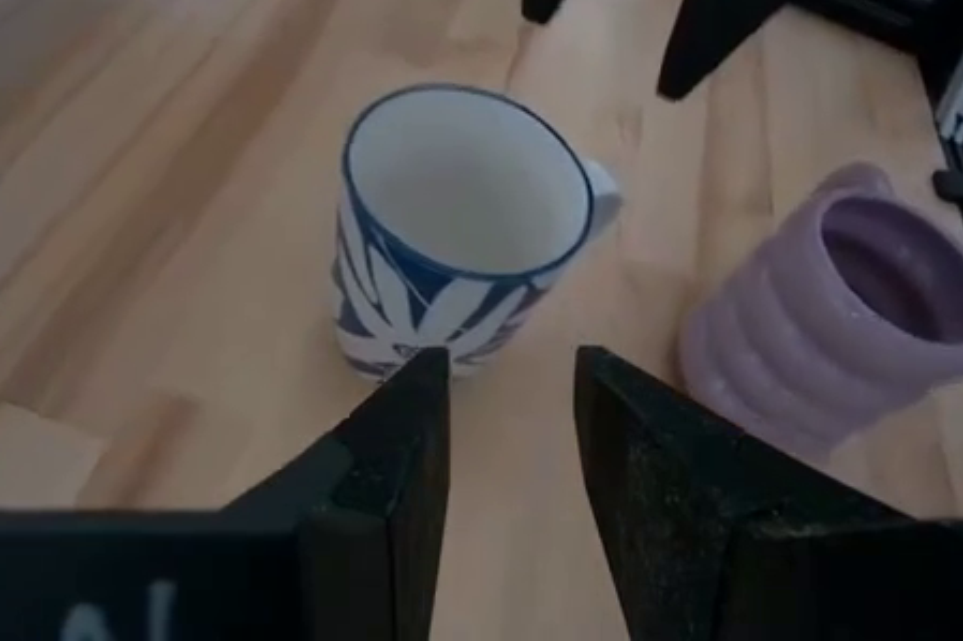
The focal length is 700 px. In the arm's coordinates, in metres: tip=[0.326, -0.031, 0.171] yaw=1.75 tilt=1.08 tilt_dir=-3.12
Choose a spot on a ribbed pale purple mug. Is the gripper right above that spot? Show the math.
Ribbed pale purple mug: at (846, 322)
Where the gripper would land: (347, 633)
Error right in the picture: about 0.155 m
Error up in the picture: about 0.090 m
Picture right, in the arm's axes = (cos(yaw), sin(yaw)) = (cos(1.75), sin(1.75)) = (-0.178, 0.984)
Picture up, in the arm's axes = (-sin(yaw), cos(yaw)) = (-0.984, -0.178)
Move = error right * picture right + error up * picture up = 0.155 * (-0.178, 0.984) + 0.090 * (-0.984, -0.178) = (-0.116, 0.136) m
Goal = tip + move = (0.326, -0.031) + (-0.116, 0.136) = (0.210, 0.105) m
Length of the move = sqrt((-0.116)^2 + 0.136^2) = 0.179 m
Lined up (within 0.02 m)? 0.179 >= 0.02, so no
